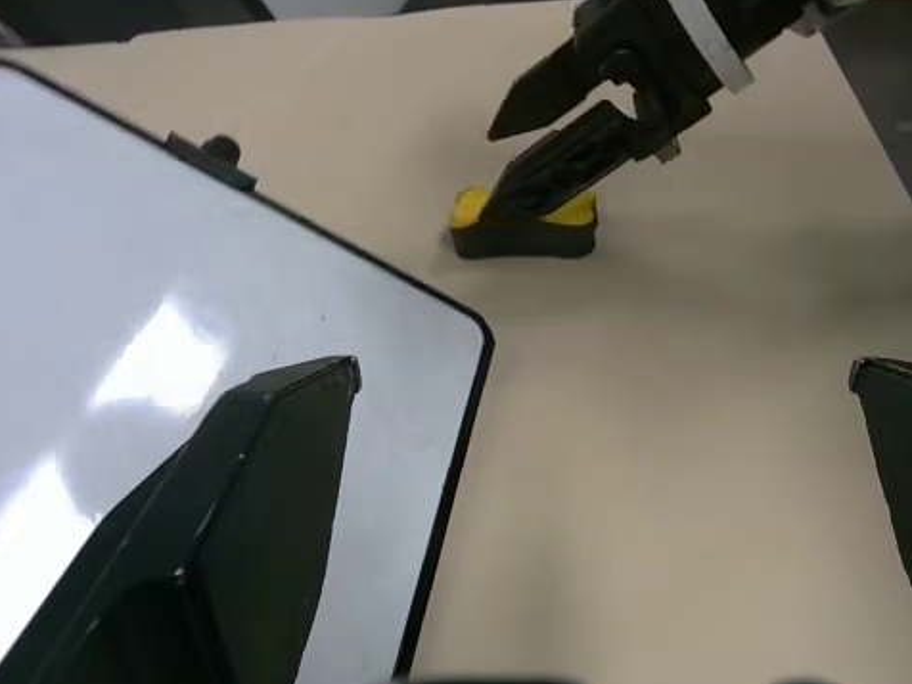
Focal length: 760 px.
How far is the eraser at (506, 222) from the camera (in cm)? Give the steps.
Actual size ≈ 6.7 cm
Opposite edges: (449, 222), (596, 222)
Size in the image = 596 − 449 = 147 px
Distance from the camera = focal length × actual size ÷ size in the image = 760 × 6.7 ÷ 147 = 34.6 cm
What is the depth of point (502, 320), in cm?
31.5
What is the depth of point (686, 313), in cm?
31.1
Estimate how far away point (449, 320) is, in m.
0.288
